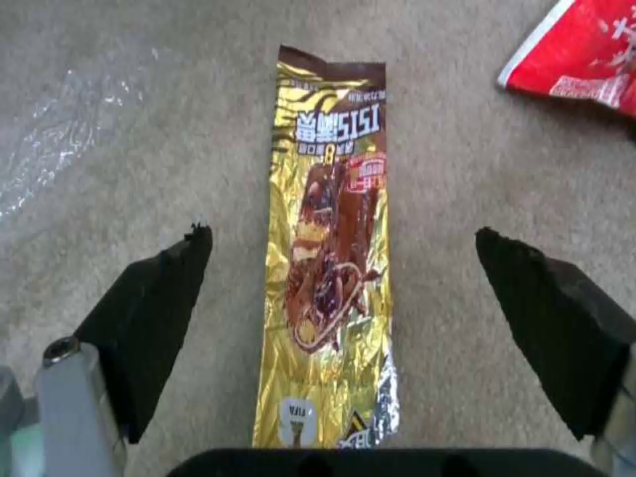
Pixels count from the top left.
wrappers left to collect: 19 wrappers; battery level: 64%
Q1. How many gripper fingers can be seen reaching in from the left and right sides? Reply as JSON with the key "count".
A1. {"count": 2}

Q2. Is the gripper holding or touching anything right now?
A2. No, its jaws are open and not touching anything.

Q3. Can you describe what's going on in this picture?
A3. A gripper with two black fingers is open above a long gold and brown snack wrapper lying on a greyish-beige surface. Part of a red packet with white markings shows at the top right, and some clear, shiny plastic lies on the left.

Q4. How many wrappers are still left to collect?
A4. 19 wrappers

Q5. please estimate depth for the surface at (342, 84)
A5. Close to 22.2 cm.

